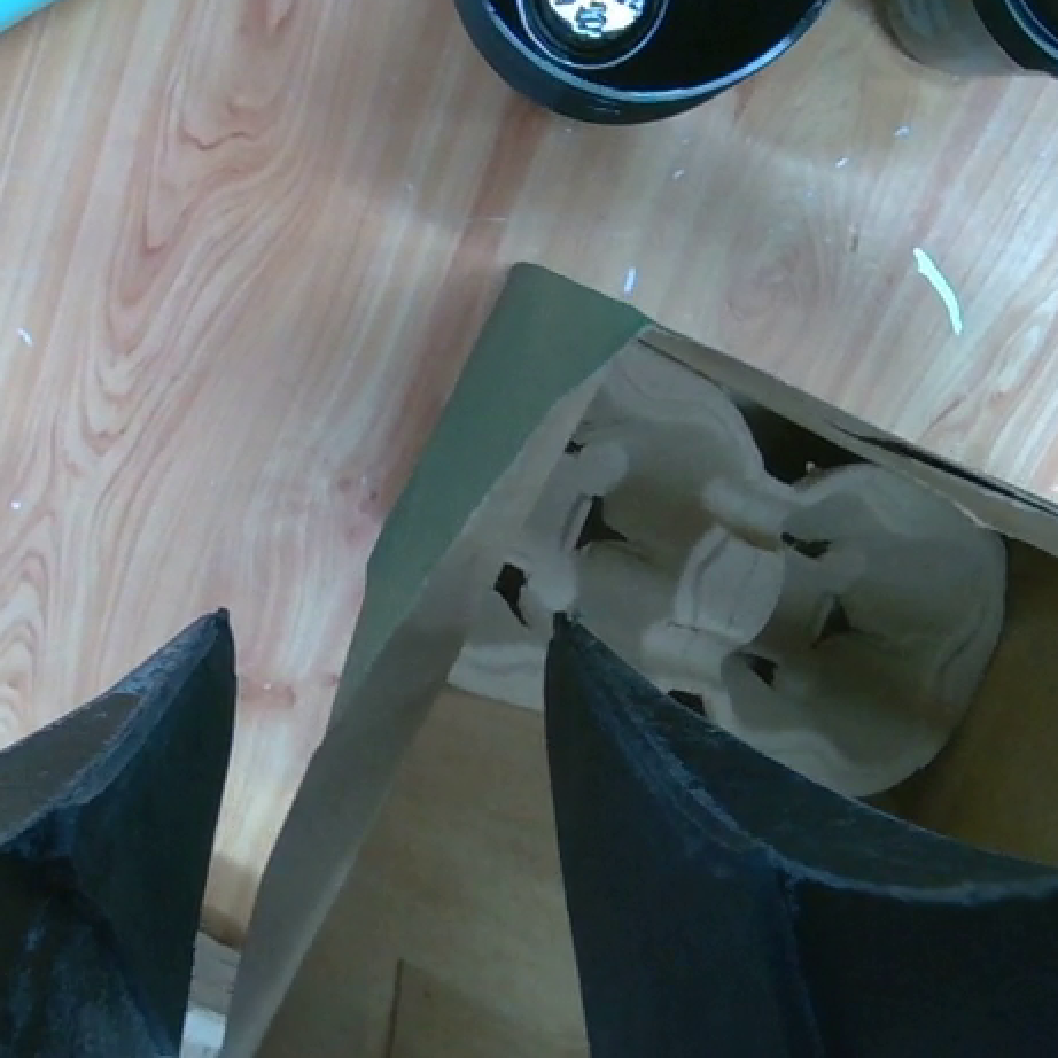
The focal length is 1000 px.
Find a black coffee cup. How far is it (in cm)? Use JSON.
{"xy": [620, 37], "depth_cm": 29.1}
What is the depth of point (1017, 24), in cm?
23.5
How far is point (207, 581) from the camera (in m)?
0.384
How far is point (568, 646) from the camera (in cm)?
12.9
